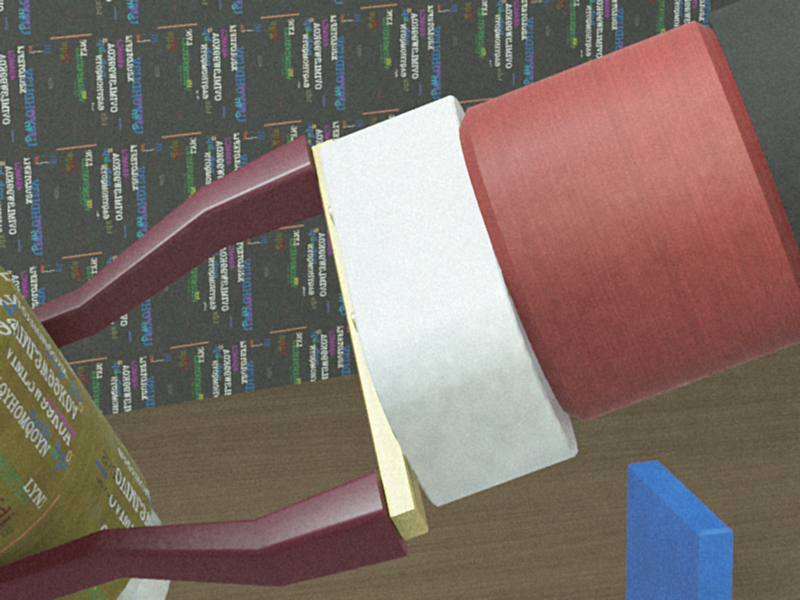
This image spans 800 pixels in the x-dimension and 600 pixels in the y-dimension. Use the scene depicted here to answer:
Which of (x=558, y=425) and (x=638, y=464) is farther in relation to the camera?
(x=638, y=464)

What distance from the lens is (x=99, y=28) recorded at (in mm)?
3720

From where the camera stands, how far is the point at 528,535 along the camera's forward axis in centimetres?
339.1

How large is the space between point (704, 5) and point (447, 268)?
3.71 metres

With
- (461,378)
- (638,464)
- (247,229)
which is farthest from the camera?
(638,464)

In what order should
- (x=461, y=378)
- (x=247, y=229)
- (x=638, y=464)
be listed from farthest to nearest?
(x=638, y=464)
(x=247, y=229)
(x=461, y=378)

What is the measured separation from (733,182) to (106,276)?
15.7 centimetres

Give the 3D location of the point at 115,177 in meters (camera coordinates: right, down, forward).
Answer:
(-0.423, -0.182, 3.791)

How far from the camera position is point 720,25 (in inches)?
20.80

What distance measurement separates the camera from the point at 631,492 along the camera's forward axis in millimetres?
2710

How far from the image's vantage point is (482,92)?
4028 mm

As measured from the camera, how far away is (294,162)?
58.9 cm

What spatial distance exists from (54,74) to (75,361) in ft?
1.45

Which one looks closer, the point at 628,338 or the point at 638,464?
the point at 628,338

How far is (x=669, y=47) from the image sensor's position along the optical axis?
0.53m

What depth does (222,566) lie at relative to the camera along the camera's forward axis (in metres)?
0.52

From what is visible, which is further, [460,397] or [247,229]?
[247,229]

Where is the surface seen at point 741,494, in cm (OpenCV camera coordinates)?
(47.2, 26.9, 352.6)

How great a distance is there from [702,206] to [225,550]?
119mm

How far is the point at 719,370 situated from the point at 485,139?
0.232ft

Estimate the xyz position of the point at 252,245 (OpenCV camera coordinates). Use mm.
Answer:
(-227, -84, 3918)

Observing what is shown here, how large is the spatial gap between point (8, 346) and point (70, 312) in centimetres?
6.0

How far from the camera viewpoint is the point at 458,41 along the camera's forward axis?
3986mm
